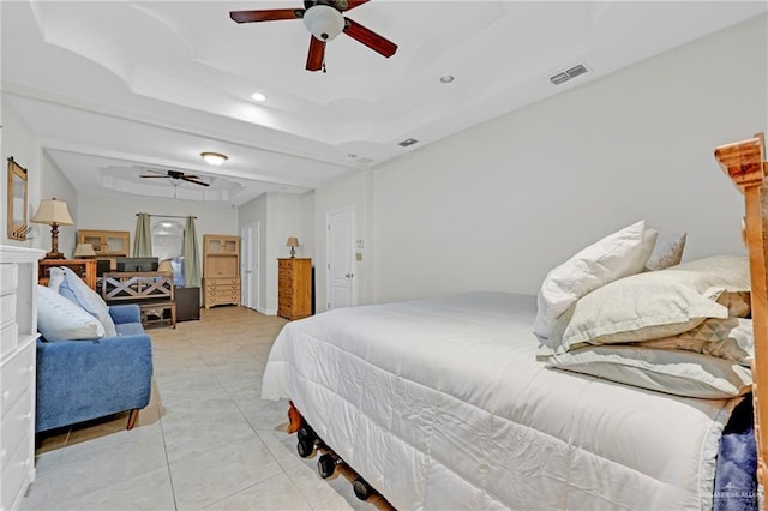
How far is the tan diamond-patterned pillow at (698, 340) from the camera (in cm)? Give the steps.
Opposite edges: (634, 344), (751, 365)
True size: about 28.3 cm
Size in pixels = sqrt((751 - 634)^2 + (365 - 344)^2) = 119 px
Focal length: about 340 px
Depth = focal length * true size / size in pixels = 340 * 28.3 / 119 = 80.9 cm
